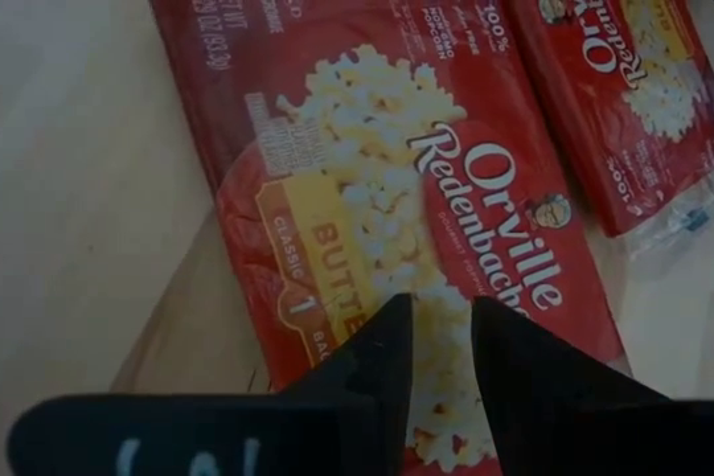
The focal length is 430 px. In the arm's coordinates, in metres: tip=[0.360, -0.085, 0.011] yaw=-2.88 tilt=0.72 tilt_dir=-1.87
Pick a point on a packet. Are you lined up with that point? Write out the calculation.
Packet: pixel (418, 251)
Where the gripper would land, going straight down: (436, 317)
Gap right in the image ≈ -0.006 m
Gap up in the image ≈ 0.018 m
Image right, in the arm's axes = (cos(yaw), sin(yaw)) = (cos(-2.88), sin(-2.88)) = (-0.966, -0.259)
Image up, in the arm's axes = (-sin(yaw), cos(yaw)) = (0.259, -0.966)
Move = gap right × image right + gap up × image up = -0.006 × (-0.966, -0.259) + 0.018 × (0.259, -0.966) = (0.010, -0.016) m
Target = tip + move = (0.360, -0.085) + (0.010, -0.016) = (0.370, -0.101) m
Distance to move = √(0.010² + (-0.016)²) = 0.019 m
Lined up (within 0.02 m)? 0.019 < 0.02, so yes
